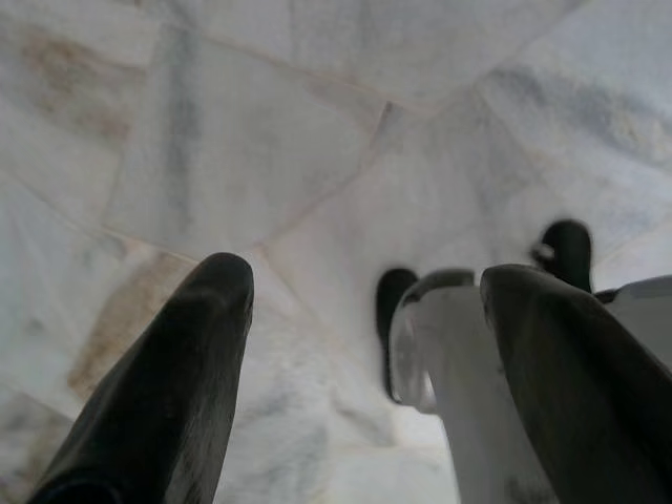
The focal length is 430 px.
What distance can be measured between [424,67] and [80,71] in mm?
488

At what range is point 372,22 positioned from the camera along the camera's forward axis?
58.2 centimetres

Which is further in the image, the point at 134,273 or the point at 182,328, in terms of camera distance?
the point at 134,273

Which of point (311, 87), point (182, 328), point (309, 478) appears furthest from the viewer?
point (309, 478)

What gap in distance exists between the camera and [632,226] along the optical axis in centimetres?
60.0

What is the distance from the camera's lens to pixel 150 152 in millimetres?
613

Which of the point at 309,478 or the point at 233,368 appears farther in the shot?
the point at 309,478

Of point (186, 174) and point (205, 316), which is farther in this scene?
point (186, 174)

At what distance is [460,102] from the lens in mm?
588

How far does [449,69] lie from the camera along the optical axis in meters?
0.585

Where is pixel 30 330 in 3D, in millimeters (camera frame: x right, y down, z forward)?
(-466, 116, 648)

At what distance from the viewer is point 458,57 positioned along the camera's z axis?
0.583 m

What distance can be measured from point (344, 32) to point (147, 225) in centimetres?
39.1

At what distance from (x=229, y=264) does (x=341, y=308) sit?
53.5cm

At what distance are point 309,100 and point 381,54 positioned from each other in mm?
118

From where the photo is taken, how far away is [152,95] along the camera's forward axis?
60.5 cm

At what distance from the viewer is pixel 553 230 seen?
1.973 feet

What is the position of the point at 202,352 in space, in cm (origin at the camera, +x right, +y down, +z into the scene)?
(-2.0, 1.5, 6.4)

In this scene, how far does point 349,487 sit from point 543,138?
0.588 m

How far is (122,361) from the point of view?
0.062m

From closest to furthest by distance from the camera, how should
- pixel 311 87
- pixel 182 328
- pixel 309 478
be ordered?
pixel 182 328, pixel 311 87, pixel 309 478

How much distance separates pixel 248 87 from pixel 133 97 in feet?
0.546

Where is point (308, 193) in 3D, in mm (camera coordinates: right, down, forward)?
(-42, -85, 607)
